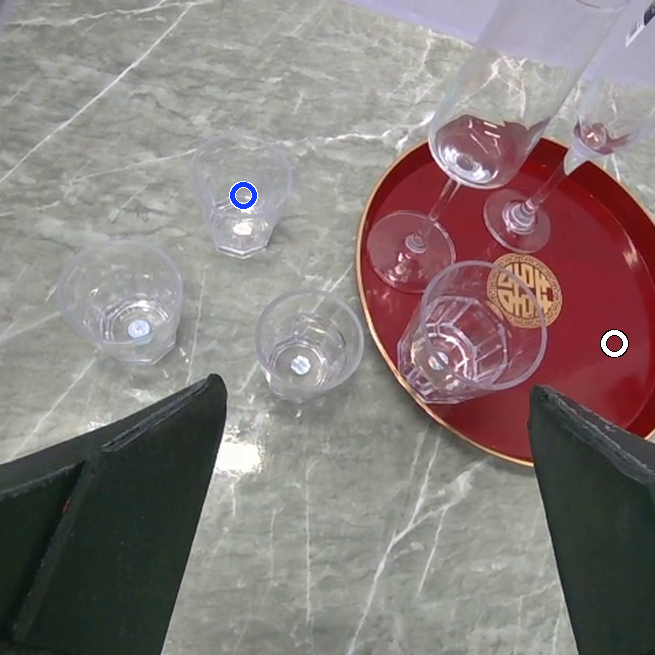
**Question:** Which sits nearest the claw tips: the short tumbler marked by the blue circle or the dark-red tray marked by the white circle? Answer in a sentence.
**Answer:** The short tumbler is closer.

